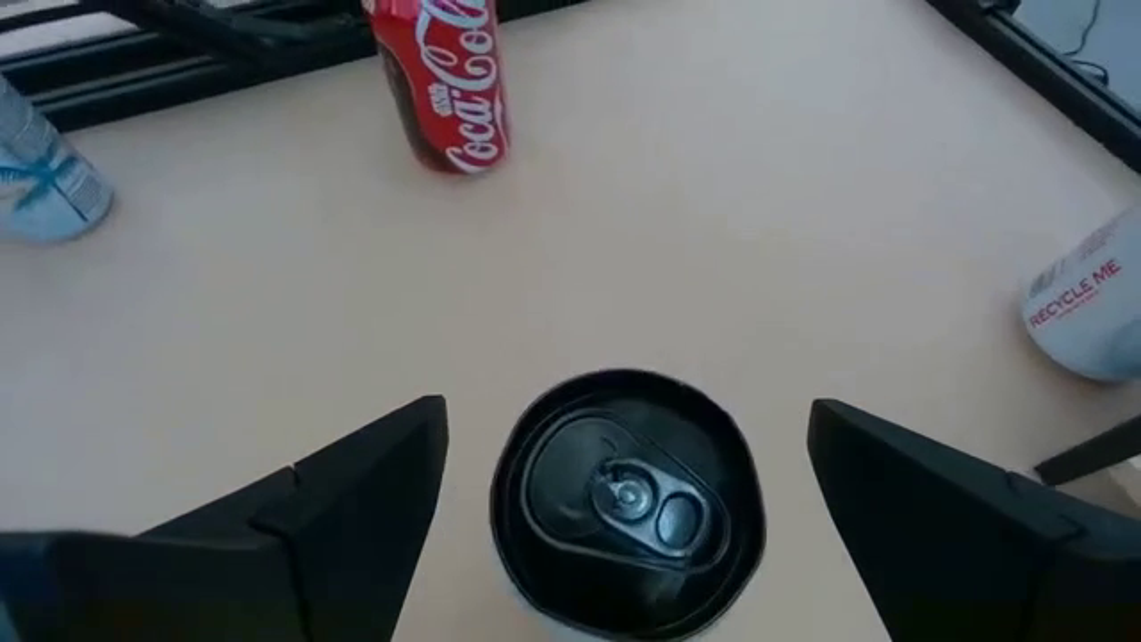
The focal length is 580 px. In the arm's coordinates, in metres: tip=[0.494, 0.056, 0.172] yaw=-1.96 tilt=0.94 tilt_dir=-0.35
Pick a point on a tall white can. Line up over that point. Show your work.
Tall white can: pixel (1083, 295)
Where the gripper would land: (621, 575)
Error right in the image ≈ 0.223 m
Error up in the image ≈ 0.116 m
Image right, in the arm's axes = (cos(yaw), sin(yaw)) = (cos(-1.96), sin(-1.96)) = (-0.379, -0.925)
Image up, in the arm's axes = (-sin(yaw), cos(yaw)) = (0.925, -0.379)
Move = error right * image right + error up * image up = 0.223 * (-0.379, -0.925) + 0.116 * (0.925, -0.379) = (0.023, -0.250) m
Goal = tip + move = (0.494, 0.056) + (0.023, -0.250) = (0.517, -0.194) m
Length of the move = sqrt(0.023^2 + (-0.250)^2) = 0.251 m
Already lined up (within 0.02 m)? 0.251 >= 0.02, so no
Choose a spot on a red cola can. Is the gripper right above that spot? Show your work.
Red cola can: pixel (437, 34)
Where the gripper would land: (621, 575)
Error right in the image ≈ -0.081 m
Error up in the image ≈ 0.225 m
Image right, in the arm's axes = (cos(yaw), sin(yaw)) = (cos(-1.96), sin(-1.96)) = (-0.379, -0.925)
Image up, in the arm's axes = (-sin(yaw), cos(yaw)) = (0.925, -0.379)
Move = error right * image right + error up * image up = -0.081 * (-0.379, -0.925) + 0.225 * (0.925, -0.379) = (0.239, -0.010) m
Goal = tip + move = (0.494, 0.056) + (0.239, -0.010) = (0.733, 0.046) m
Length of the move = sqrt(0.239^2 + (-0.010)^2) = 0.239 m
Lined up (within 0.02 m)? 0.239 >= 0.02, so no
